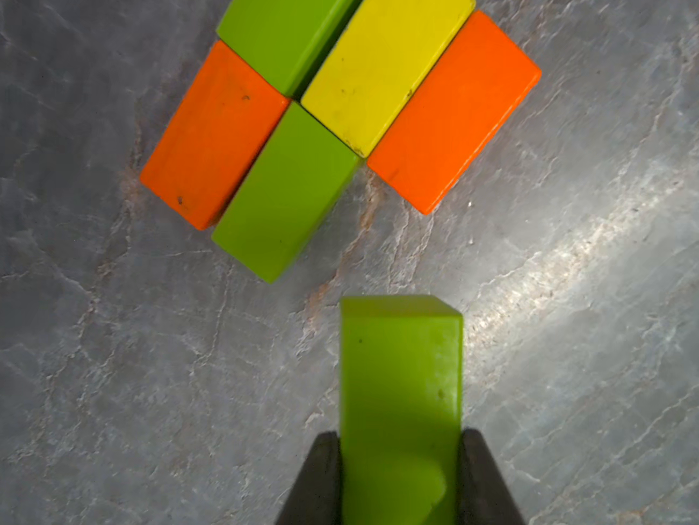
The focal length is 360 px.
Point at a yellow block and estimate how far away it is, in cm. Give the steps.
Location: (342, 98)
Edges: (350, 20), (426, 75)
Size in pixels = √((426 − 350)² + (75 − 20)²) = 94 px
Actual size ≈ 3.0 cm
Depth = focal length × actual size / size in pixels = 360 × 3.0 / 94 = 11.5 cm
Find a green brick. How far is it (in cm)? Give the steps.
Location: (401, 367)
Edges: (340, 435), (460, 436)
Size in pixels = √((460 − 340)² + (436 − 435)²) = 120 px
Actual size ≈ 2.7 cm
Depth = focal length × actual size / size in pixels = 360 × 2.7 / 120 = 8.1 cm
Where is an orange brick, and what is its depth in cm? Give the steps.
Location: (454, 110)
Edges: (419, 86), (488, 142)
Size in pixels = √((488 − 419)² + (142 − 86)²) = 89 px
Actual size ≈ 2.9 cm
Depth = focal length × actual size / size in pixels = 360 × 2.9 / 89 = 11.7 cm
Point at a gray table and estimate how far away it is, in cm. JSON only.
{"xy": [35, 378], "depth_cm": 20.5}
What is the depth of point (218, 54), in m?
0.123
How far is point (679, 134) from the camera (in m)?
0.147
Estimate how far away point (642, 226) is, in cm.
15.8
